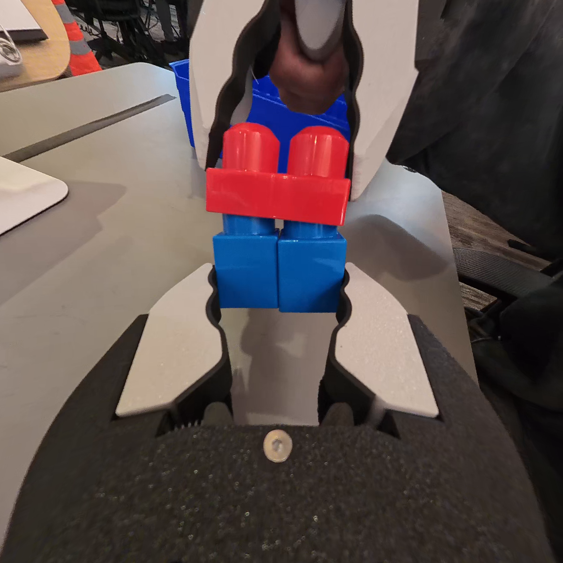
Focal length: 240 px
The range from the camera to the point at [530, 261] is 1713 millimeters.
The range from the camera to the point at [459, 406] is 60 millimeters.
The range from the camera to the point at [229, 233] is 111 millimeters.
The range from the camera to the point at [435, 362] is 71 millimeters.
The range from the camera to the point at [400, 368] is 69 millimeters.
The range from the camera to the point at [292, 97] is 170 millimeters.
